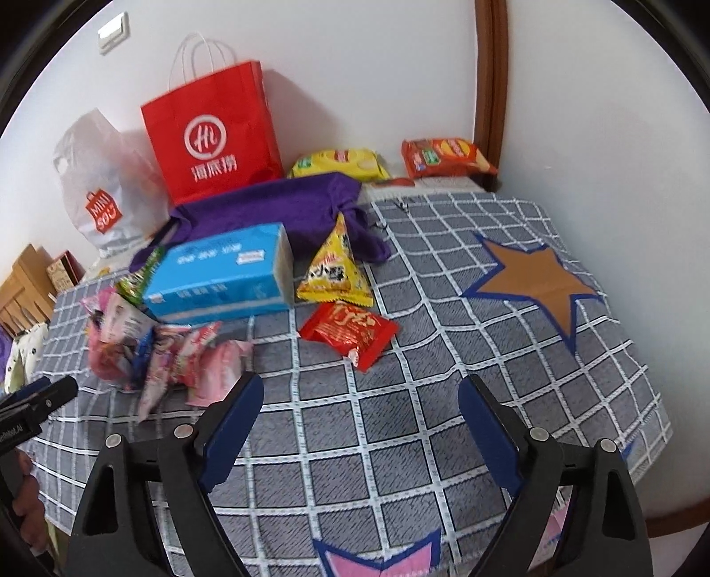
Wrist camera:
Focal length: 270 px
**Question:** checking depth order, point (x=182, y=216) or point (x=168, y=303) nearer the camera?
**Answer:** Point (x=168, y=303).

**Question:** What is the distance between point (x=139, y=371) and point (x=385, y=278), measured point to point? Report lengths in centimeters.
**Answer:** 26.3 cm.

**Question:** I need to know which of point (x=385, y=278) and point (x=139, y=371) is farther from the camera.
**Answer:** Point (x=385, y=278).

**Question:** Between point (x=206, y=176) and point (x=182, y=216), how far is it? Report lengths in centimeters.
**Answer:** 8.7 cm.

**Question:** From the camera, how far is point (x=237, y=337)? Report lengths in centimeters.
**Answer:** 24.2 cm.

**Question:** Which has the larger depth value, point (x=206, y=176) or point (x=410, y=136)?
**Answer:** Point (x=410, y=136).

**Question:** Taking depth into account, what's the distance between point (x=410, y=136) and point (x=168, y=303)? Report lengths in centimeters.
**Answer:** 56.9 cm.

